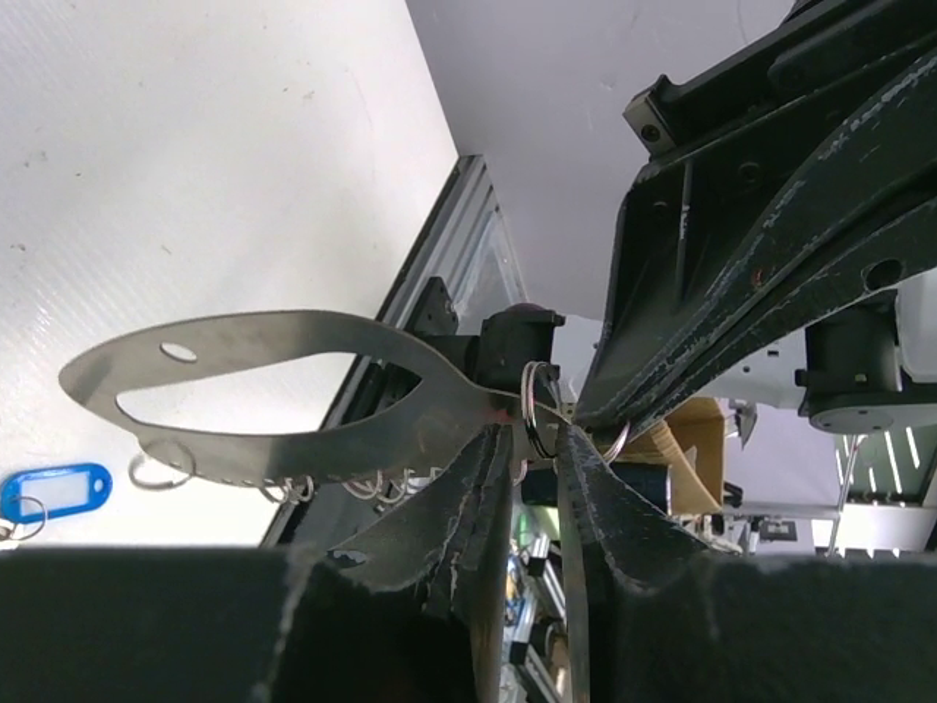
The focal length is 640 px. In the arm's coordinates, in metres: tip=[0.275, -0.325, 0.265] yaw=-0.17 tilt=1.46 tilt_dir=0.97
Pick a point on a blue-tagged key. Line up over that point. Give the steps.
Blue-tagged key: pixel (41, 494)
Spot straight below the gripper: left of the picture
Offset right in the picture ≈ 0.071 m
Offset up in the picture ≈ -0.010 m
Picture right, in the arm's axes = (cos(yaw), sin(yaw)) = (cos(-0.17), sin(-0.17)) = (0.986, -0.169)
Picture up, in the arm's axes = (-sin(yaw), cos(yaw)) = (0.169, 0.986)
Move = offset right × picture right + offset up × picture up = 0.071 × (0.986, -0.169) + (-0.010) × (0.169, 0.986) = (0.068, -0.022) m
Target = tip + move = (0.275, -0.325) + (0.068, -0.022) = (0.343, -0.347) m
Distance to move = √(0.068² + (-0.022)²) = 0.071 m
Lined up before moving (within 0.02 m)? 0.071 ≥ 0.02, so no
